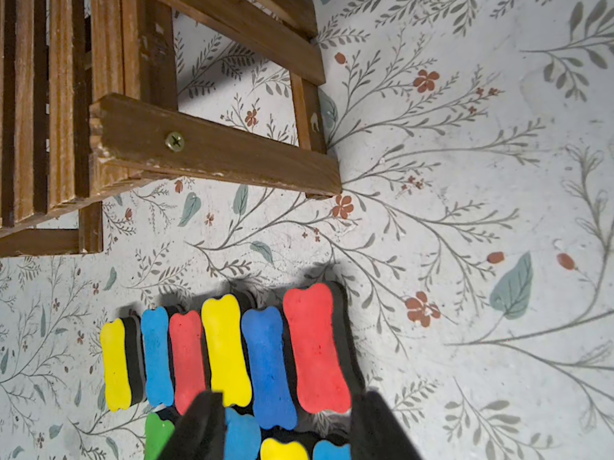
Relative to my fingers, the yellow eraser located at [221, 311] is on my left.
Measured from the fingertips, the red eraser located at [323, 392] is 0.171 m away.
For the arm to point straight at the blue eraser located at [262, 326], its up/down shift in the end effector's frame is 0.122 m down.
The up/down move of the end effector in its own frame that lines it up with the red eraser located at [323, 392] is 0.132 m down.
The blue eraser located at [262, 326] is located 0.191 m from the end effector's fingertips.
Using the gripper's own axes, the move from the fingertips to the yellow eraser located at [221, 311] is 0.053 m to the left, 0.131 m down and 0.169 m forward.
